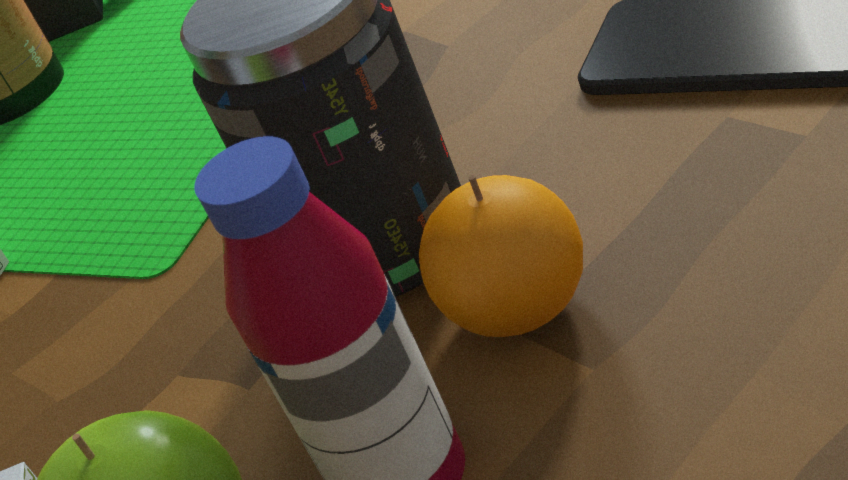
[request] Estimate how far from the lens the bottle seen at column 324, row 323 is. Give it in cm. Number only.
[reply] 36.2
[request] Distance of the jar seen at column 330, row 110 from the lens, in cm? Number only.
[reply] 44.7
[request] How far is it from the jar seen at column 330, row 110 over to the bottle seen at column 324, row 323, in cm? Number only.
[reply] 11.1
